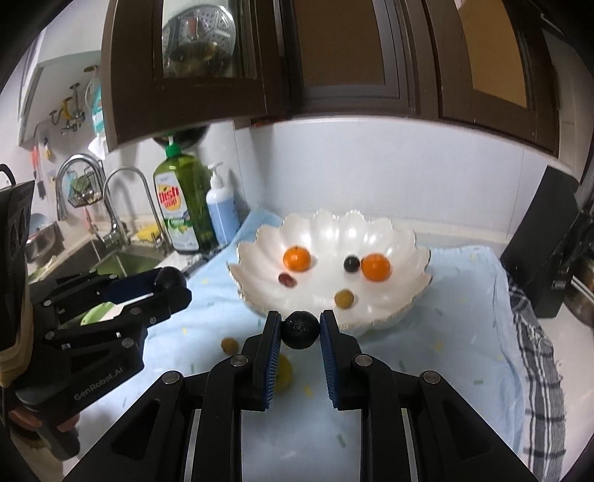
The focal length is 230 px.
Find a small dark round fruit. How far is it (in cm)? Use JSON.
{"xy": [300, 330], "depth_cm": 11.5}
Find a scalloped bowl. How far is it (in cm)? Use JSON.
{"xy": [330, 238], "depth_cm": 42.8}
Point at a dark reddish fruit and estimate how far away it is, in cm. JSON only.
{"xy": [285, 278], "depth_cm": 35.1}
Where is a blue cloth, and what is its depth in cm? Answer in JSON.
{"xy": [456, 332], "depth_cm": 23.9}
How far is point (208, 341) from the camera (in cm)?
27.3
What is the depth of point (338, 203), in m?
0.439
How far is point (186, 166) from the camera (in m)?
0.395
